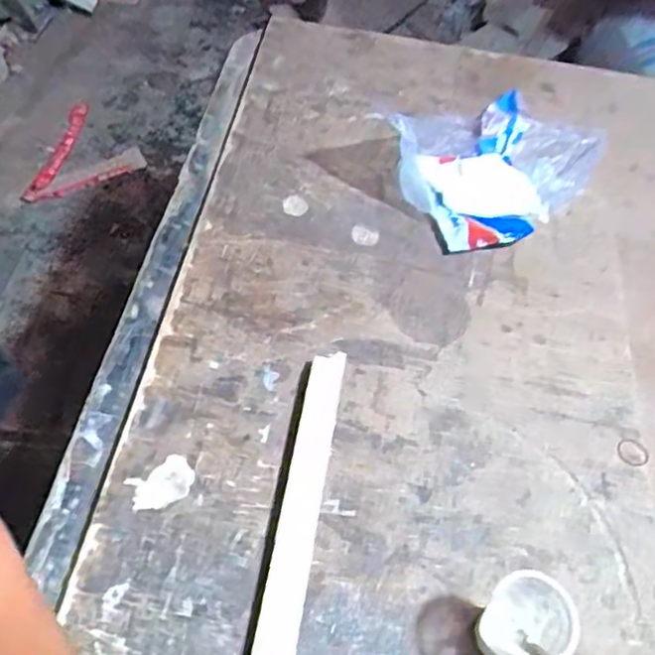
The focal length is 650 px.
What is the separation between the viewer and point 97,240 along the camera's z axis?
178.2cm

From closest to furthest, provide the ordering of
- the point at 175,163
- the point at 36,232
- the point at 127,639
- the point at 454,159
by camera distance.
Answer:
1. the point at 127,639
2. the point at 454,159
3. the point at 36,232
4. the point at 175,163

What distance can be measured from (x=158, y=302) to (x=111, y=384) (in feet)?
0.398

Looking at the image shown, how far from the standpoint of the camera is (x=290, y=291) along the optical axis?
802 millimetres

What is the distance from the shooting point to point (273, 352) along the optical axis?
75.2 cm

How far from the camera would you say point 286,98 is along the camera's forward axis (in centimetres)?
99.8

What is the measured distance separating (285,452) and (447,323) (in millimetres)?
258

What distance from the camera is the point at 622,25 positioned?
1.674 meters

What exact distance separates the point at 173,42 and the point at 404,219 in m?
1.660

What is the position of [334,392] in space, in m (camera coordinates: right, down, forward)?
(0.008, 0.072, 0.720)

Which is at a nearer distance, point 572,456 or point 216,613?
point 216,613

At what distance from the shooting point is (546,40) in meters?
2.185

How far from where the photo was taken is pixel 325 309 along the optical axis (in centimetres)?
79.1

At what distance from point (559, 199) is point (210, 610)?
0.666 m

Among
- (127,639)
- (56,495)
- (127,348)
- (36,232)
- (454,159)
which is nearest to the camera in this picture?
(127,639)

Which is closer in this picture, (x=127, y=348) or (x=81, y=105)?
(x=127, y=348)

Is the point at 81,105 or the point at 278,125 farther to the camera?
the point at 81,105

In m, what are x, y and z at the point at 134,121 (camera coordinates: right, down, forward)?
(-0.608, -0.649, 2.053)

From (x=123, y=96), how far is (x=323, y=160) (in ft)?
4.728

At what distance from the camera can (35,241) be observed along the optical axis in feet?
5.709

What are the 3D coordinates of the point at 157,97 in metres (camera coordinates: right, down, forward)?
(-0.550, -0.742, 2.104)

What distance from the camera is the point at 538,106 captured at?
1.027 meters

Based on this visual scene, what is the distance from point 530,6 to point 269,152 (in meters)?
1.491
